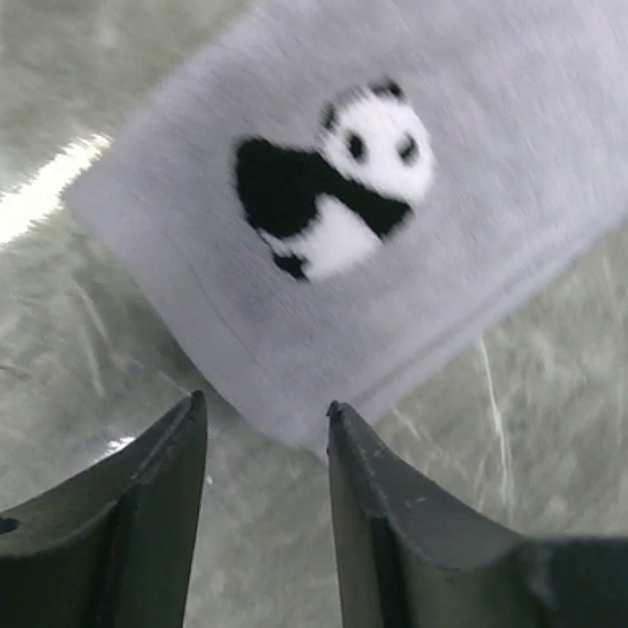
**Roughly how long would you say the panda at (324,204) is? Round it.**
about 7 centimetres

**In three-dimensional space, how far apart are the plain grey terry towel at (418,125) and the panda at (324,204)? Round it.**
about 4 centimetres

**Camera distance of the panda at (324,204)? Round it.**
about 20 centimetres

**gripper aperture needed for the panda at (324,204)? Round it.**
about 4 centimetres

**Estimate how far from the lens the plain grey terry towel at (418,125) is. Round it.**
about 21 centimetres

